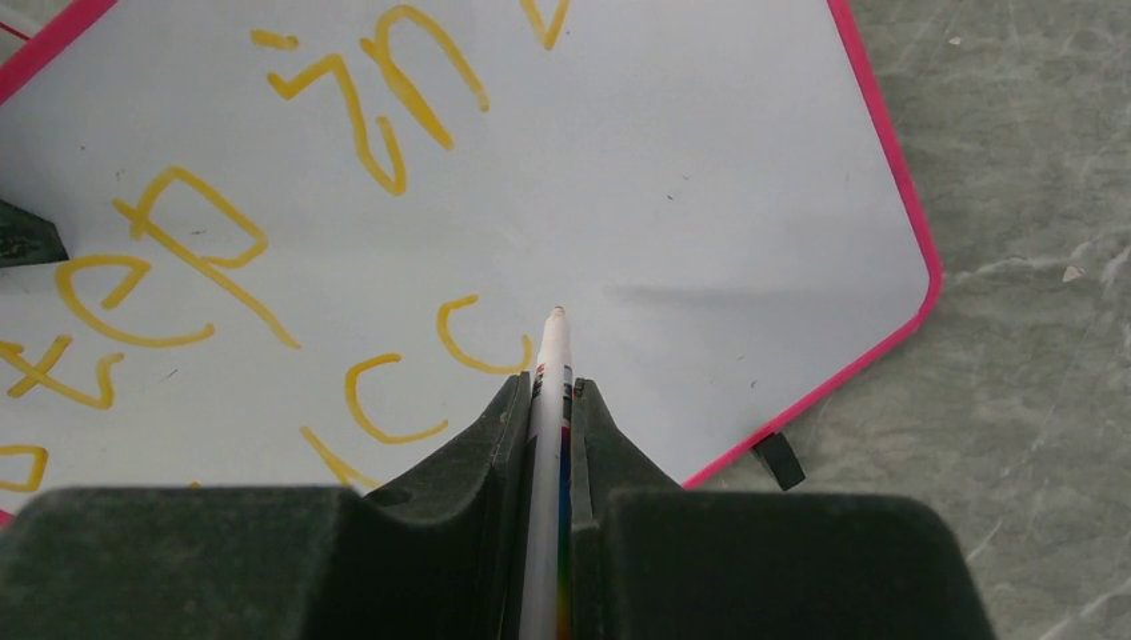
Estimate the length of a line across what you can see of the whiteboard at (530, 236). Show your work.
Real span ≈ 31.0 cm
Endpoints: (73, 255), (921, 220)
Apparent span = √((921 - 73)² + (255 - 220)²) = 849 px
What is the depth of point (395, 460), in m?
0.24
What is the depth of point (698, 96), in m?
0.20
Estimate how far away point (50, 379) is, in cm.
19.2
